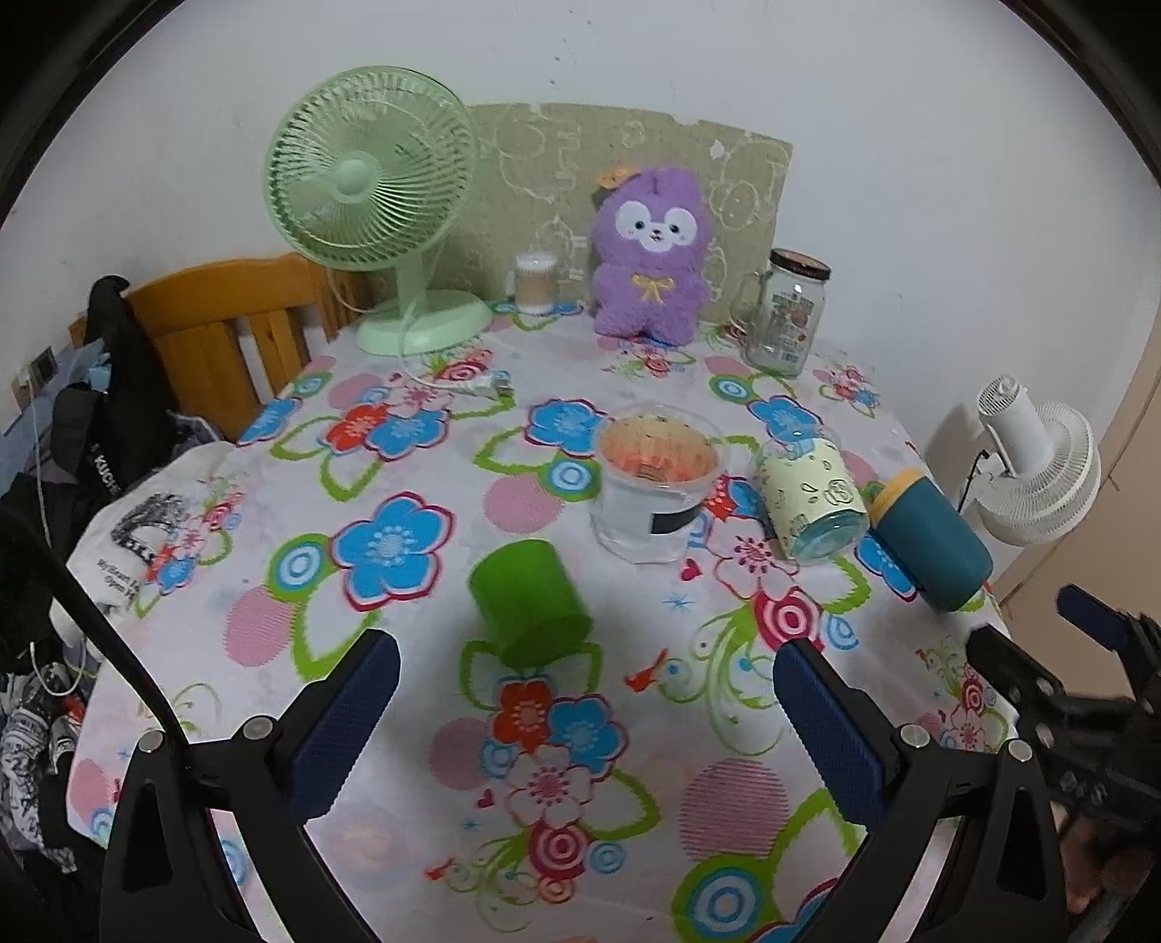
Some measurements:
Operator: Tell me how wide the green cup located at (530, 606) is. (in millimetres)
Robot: 47
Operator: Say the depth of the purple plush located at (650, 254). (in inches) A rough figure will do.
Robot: 17
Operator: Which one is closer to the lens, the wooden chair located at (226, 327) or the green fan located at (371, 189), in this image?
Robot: green fan
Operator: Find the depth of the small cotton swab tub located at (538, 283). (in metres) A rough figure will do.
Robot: 0.52
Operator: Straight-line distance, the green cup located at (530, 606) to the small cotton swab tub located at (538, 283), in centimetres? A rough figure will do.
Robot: 46
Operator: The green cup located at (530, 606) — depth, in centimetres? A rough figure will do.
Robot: 20
